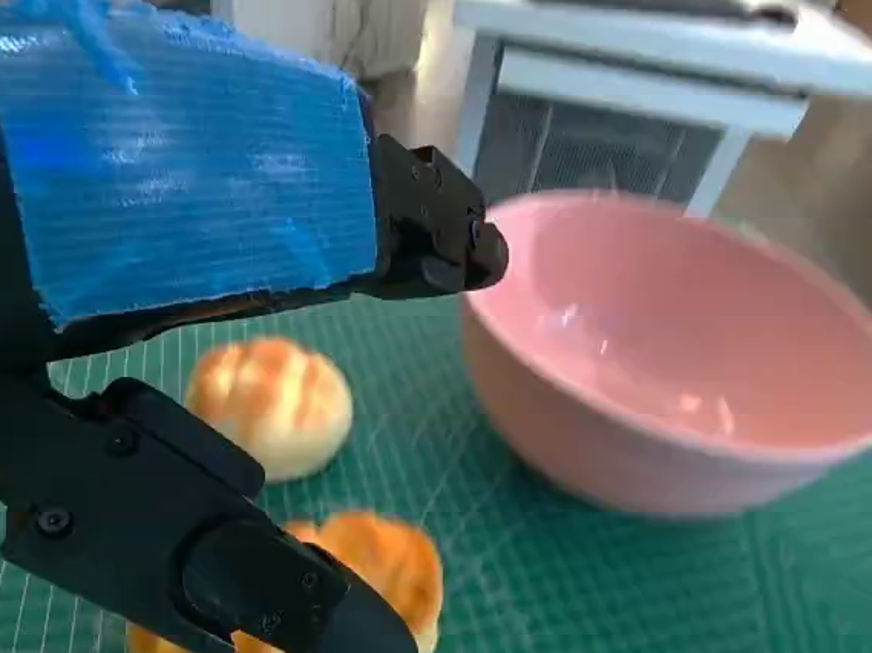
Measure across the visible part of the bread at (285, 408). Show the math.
True size ≈ 7.4 cm
Endpoints: (218, 348), (335, 453)
Apparent size = √((335 - 218)² + (453 - 348)²) = 157 px
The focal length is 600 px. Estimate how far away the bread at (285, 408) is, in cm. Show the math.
Depth = focal length × true size / apparent size = 600 × 7.4 / 157 = 28.3 cm
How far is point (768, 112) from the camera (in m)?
1.00
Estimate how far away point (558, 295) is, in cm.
34.8
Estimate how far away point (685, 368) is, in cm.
33.9
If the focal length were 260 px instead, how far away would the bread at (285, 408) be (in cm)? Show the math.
Depth = focal length × true size / apparent size = 260 × 7.4 / 157 = 12.3 cm
